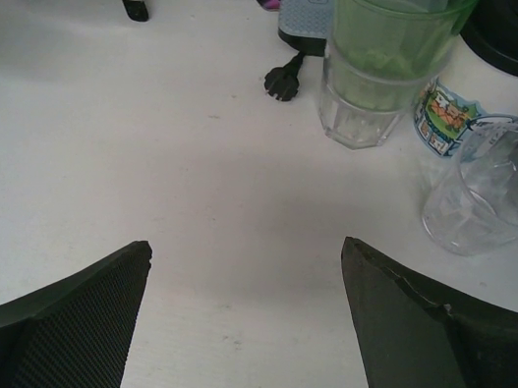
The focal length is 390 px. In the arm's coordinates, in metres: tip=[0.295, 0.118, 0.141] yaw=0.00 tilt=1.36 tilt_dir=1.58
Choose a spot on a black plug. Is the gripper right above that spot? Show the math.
Black plug: pixel (280, 82)
Where the gripper would land: (243, 320)
Offset right in the image ≈ 0.032 m
Offset up in the image ≈ 0.190 m
Image right, in the arm's axes = (cos(yaw), sin(yaw)) = (cos(0.00), sin(0.00)) = (1.000, 0.000)
Image up, in the arm's axes = (-sin(yaw), cos(yaw)) = (0.000, 1.000)
Move = offset right × image right + offset up × image up = 0.032 × (1.000, 0.000) + 0.190 × (0.000, 1.000) = (0.032, 0.190) m
New position = tip + move = (0.295, 0.118) + (0.032, 0.190) = (0.327, 0.308) m
Distance to move = √(0.032² + 0.190²) = 0.193 m
Lined up (within 0.02 m)? 0.193 ≥ 0.02, so no
